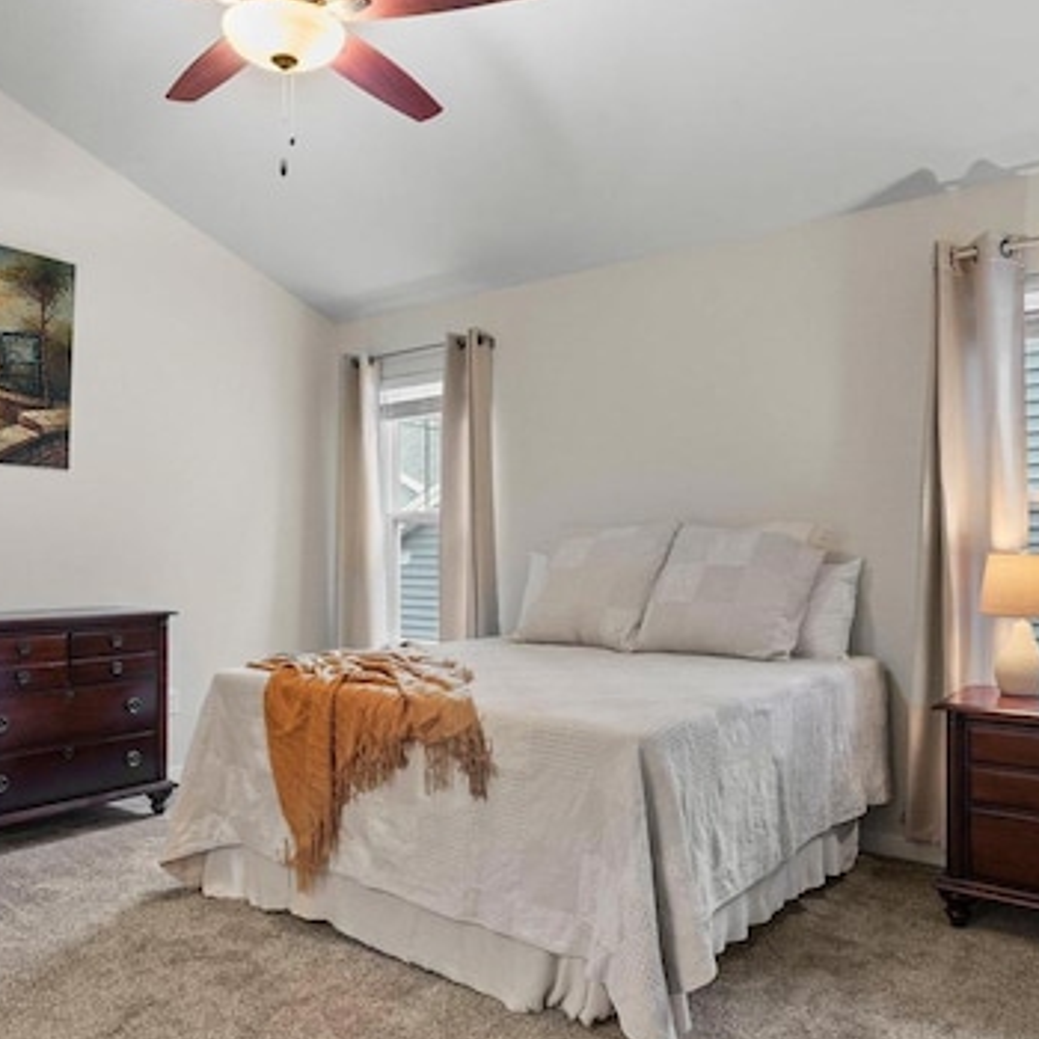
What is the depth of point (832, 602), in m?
3.31
